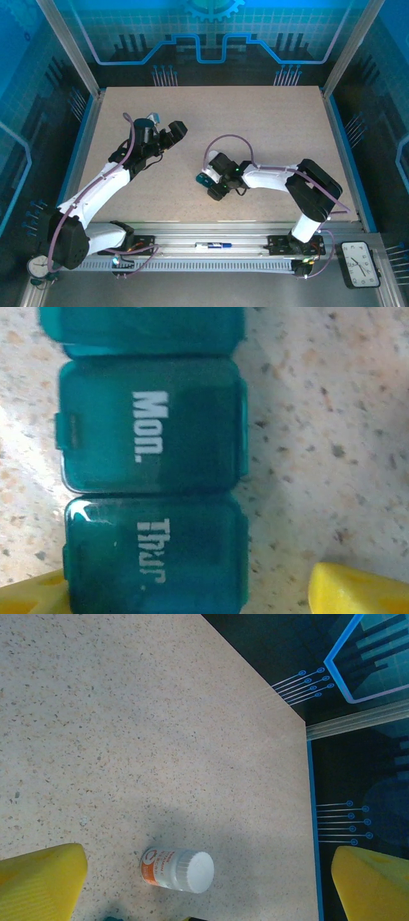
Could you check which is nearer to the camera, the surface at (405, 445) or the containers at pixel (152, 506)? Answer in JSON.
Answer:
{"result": "containers at pixel (152, 506)"}
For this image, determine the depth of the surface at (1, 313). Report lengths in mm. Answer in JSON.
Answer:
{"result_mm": 90}
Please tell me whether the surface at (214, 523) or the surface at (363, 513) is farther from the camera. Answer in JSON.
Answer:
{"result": "surface at (363, 513)"}
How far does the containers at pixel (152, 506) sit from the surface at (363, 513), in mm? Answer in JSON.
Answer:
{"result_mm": 61}
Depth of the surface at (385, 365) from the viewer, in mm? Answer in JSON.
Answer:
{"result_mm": 90}
